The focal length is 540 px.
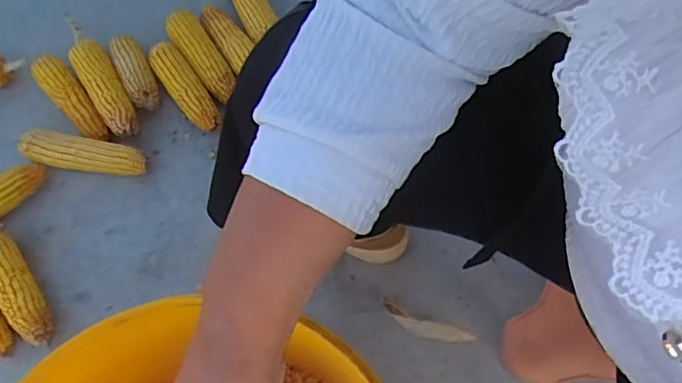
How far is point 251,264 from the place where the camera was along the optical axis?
26.4 centimetres

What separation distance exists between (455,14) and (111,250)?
2.105ft

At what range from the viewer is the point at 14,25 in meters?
0.895

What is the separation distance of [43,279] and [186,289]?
0.189 m

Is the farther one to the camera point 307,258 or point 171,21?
point 171,21

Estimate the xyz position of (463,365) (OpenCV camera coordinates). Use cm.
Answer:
(15.7, 22.4, 69.5)

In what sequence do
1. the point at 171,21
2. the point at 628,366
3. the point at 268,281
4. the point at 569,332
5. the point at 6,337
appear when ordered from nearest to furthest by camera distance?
the point at 268,281
the point at 628,366
the point at 569,332
the point at 6,337
the point at 171,21

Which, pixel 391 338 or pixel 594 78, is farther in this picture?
pixel 391 338

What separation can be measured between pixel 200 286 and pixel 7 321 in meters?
0.239

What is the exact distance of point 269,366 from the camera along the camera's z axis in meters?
0.258

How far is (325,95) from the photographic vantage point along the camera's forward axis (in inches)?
10.66

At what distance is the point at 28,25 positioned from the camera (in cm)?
88.9

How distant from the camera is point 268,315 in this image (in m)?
0.263

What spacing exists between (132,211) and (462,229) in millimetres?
504

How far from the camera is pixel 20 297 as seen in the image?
26.86 inches

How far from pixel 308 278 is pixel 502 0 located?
0.526ft

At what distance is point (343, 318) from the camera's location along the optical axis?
2.316ft

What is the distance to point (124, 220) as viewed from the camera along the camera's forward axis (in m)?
0.753

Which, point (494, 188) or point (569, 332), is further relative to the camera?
point (569, 332)

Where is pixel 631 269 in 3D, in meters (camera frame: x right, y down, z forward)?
(0.123, 0.033, 0.228)

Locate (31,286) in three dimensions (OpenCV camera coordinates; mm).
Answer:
(-401, 123, 700)

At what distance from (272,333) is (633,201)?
17.2 cm

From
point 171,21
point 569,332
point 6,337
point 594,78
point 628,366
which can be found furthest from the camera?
point 171,21
